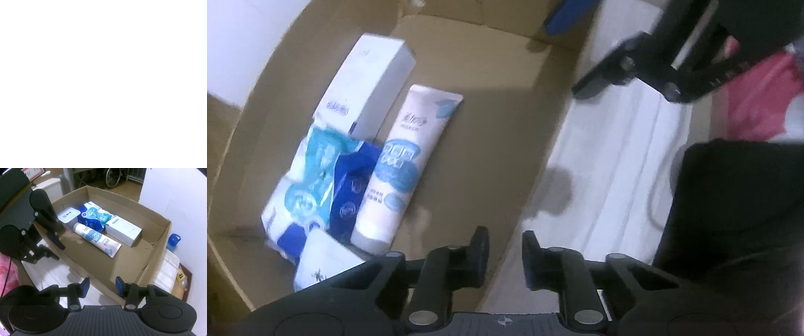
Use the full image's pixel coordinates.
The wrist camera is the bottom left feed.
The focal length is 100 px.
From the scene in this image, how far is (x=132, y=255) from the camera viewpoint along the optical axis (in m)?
0.266

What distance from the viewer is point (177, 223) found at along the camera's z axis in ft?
1.540

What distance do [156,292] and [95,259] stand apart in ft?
0.650

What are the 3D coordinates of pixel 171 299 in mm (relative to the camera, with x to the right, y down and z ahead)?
(53, 33, 57)

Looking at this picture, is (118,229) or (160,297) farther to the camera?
(118,229)

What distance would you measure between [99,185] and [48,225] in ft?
5.979

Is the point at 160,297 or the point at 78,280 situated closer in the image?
the point at 160,297

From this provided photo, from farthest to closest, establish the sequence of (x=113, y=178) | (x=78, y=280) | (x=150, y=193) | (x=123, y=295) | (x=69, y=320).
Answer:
(x=113, y=178)
(x=150, y=193)
(x=78, y=280)
(x=123, y=295)
(x=69, y=320)

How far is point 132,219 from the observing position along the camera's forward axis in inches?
10.48

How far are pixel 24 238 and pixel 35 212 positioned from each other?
0.047 m

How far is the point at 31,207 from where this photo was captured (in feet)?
0.365

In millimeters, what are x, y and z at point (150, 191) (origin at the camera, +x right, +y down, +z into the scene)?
(312, -429, 466)

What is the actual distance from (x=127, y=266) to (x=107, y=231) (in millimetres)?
123

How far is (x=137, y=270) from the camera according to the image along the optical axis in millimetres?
247

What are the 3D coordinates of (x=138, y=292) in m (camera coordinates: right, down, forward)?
(0.035, 0.034, 0.086)

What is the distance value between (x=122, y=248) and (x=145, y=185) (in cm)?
52.3

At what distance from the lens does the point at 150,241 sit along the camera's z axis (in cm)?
27.7

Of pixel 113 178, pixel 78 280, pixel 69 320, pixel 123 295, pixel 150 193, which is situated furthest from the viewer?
pixel 113 178

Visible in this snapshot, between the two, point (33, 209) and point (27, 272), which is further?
point (27, 272)

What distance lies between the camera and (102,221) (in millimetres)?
276

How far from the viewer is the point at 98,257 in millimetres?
262

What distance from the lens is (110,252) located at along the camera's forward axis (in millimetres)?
254

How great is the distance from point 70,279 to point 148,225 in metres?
0.259
